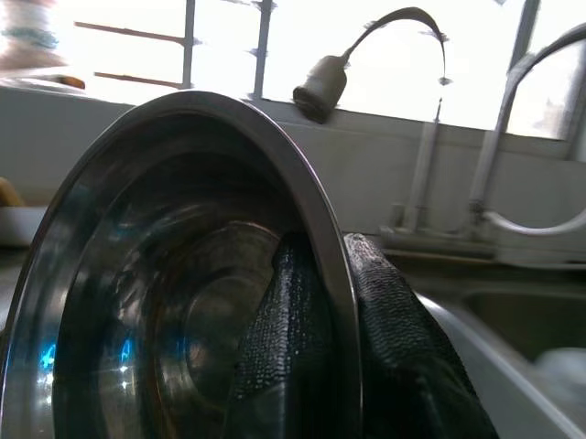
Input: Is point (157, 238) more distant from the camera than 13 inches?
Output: no
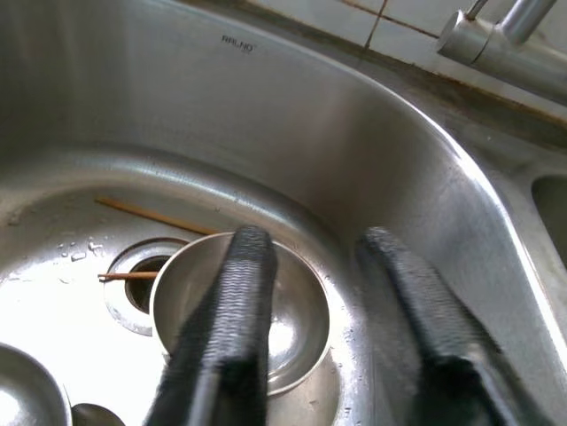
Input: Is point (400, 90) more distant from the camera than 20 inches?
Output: no
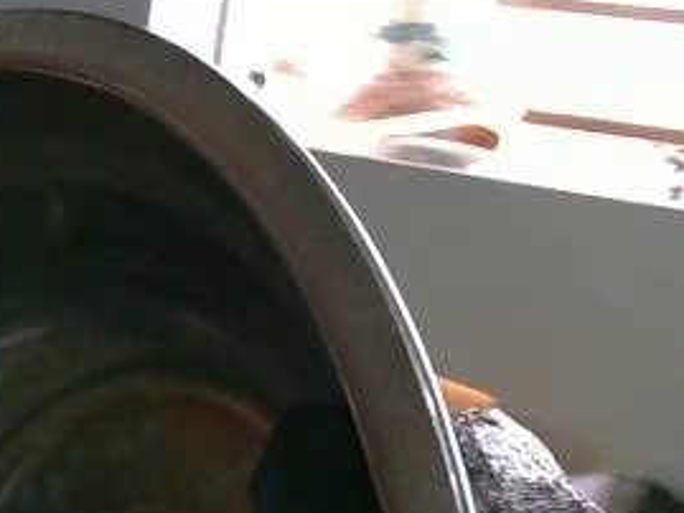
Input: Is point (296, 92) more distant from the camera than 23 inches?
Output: yes
